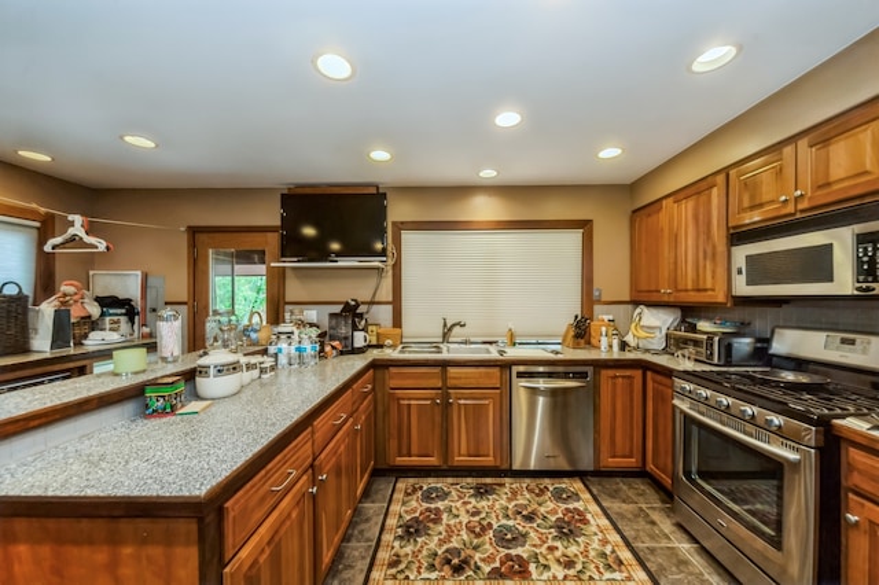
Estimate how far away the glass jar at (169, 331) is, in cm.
177.7
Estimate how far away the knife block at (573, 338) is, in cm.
313.7
